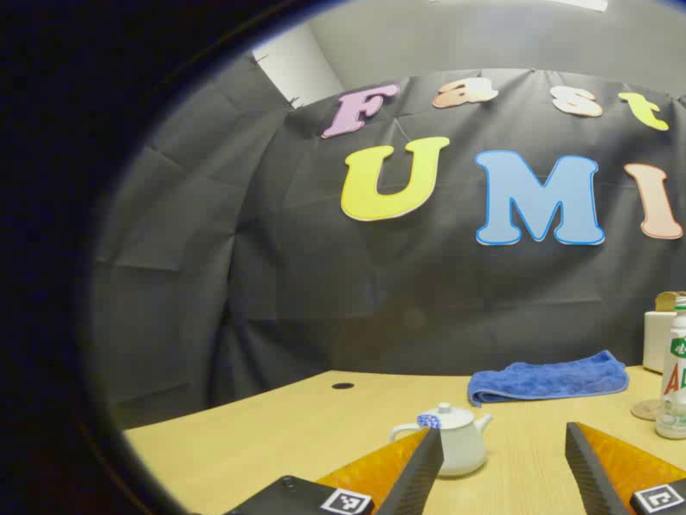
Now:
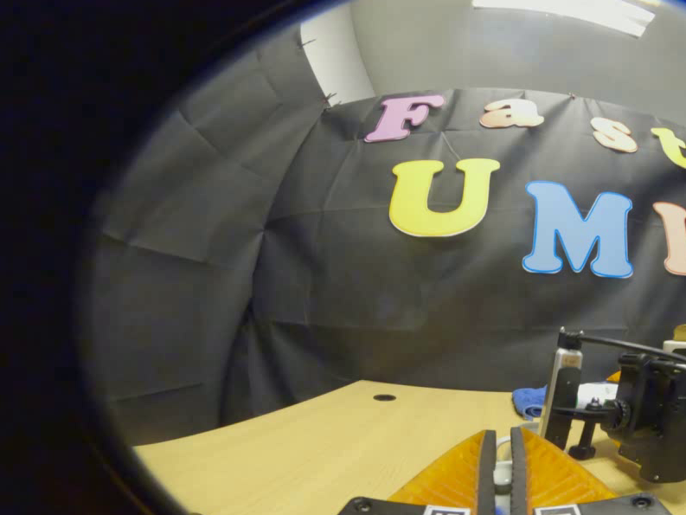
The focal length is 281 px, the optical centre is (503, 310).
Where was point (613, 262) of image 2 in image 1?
[580, 228]
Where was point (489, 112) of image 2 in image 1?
[442, 94]
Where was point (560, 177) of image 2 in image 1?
[515, 145]
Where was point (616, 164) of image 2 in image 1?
[578, 128]
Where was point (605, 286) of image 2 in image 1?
[574, 254]
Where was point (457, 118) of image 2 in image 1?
[411, 103]
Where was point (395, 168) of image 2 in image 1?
[347, 158]
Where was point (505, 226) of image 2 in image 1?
[458, 201]
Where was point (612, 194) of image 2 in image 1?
[574, 157]
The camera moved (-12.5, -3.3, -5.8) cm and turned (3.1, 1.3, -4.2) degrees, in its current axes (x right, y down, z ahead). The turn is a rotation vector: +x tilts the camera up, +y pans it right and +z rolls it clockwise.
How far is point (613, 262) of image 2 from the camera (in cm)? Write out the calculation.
Same point in image 1: (580, 228)
Lens distortion: too large to triangulate
Depth ≈ 80.8 cm
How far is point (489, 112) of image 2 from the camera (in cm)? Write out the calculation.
Same point in image 1: (442, 94)
Lens distortion: too large to triangulate
Depth ≈ 81.6 cm
